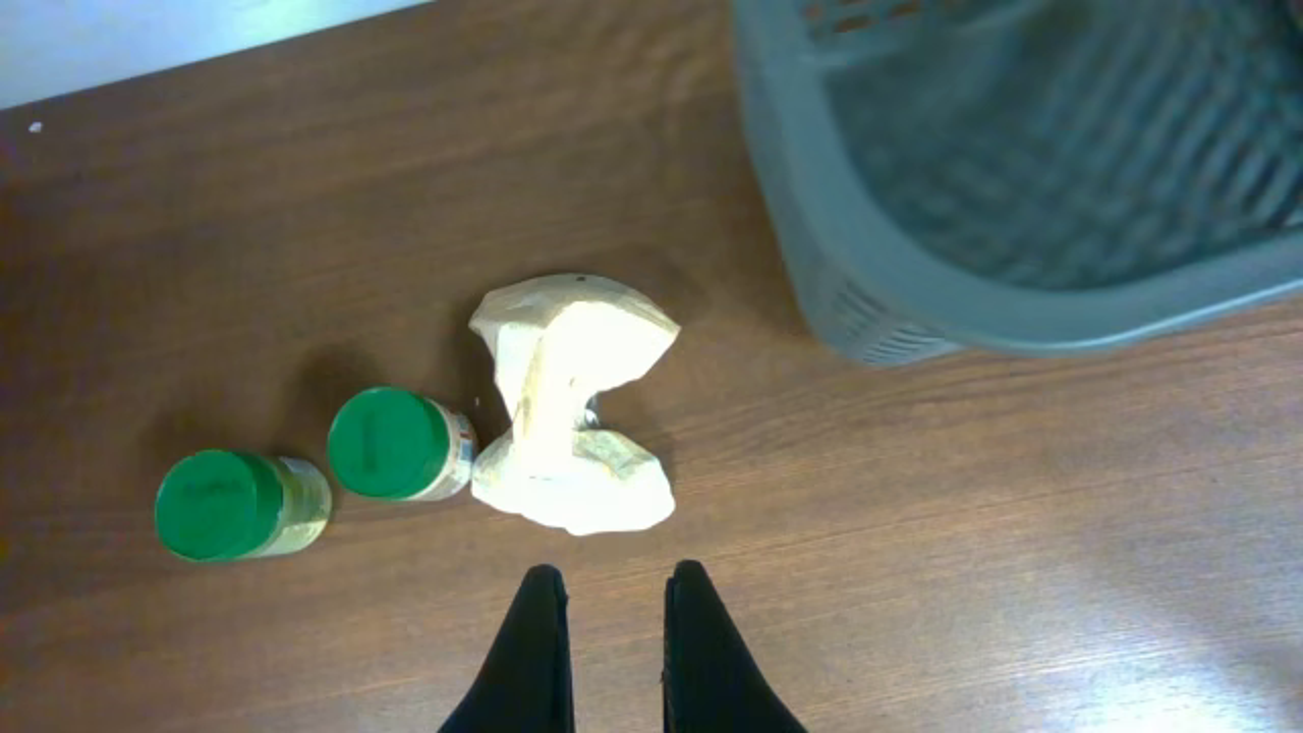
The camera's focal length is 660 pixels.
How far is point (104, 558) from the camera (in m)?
0.48
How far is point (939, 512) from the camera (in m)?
0.43
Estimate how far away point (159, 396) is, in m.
0.50
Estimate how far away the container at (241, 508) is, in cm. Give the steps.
Physical size ≈ 6.2 cm
Edge pixels: (243, 453), (243, 558)
Size in pixels = 558 - 453 = 105 px
Depth = focal length * physical size / size in pixels = 660 * 6.2 / 105 = 39.0 cm
